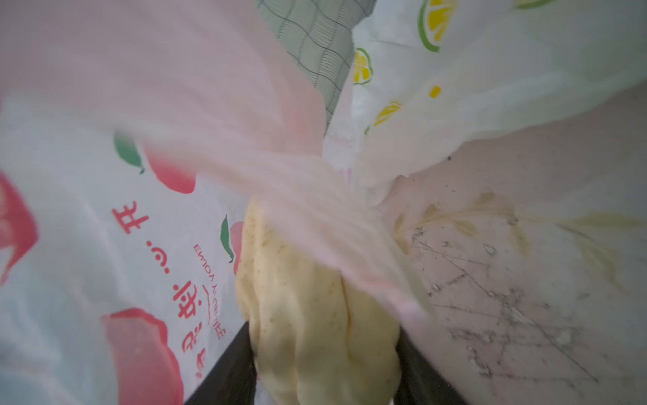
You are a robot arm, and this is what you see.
Question: Which one is less deep in the scene, the point at (x=550, y=42) or the point at (x=299, y=21)?
Answer: The point at (x=550, y=42)

Question: What's the depth to the point at (x=399, y=362)? A rough figure will do.
Answer: Around 8 cm

Question: What's the distance to the point at (x=581, y=363) from the camera position? A rough figure will do.
Answer: Around 14 cm

Question: From where this photo was taken, how far away is the point at (x=573, y=242)? A rough figure will do.
Answer: Around 16 cm

Question: How much farther from the camera is the point at (x=336, y=43) than the point at (x=455, y=316)? A rough figure will do.
Answer: Around 35 cm

Question: What distance separates the point at (x=336, y=43) from the point at (x=455, y=316)? A rough figure will do.
Answer: Around 58 cm

